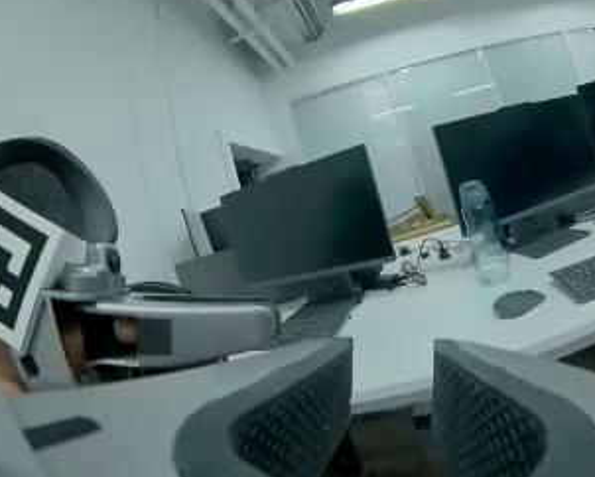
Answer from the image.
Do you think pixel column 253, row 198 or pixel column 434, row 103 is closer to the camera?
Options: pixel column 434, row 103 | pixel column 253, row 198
pixel column 253, row 198
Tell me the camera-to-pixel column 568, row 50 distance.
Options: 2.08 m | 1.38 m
2.08 m
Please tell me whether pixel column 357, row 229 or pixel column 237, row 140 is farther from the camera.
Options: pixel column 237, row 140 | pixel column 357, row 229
pixel column 237, row 140
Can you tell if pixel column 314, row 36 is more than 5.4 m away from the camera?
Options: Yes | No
No
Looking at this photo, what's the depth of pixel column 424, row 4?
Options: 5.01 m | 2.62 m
2.62 m
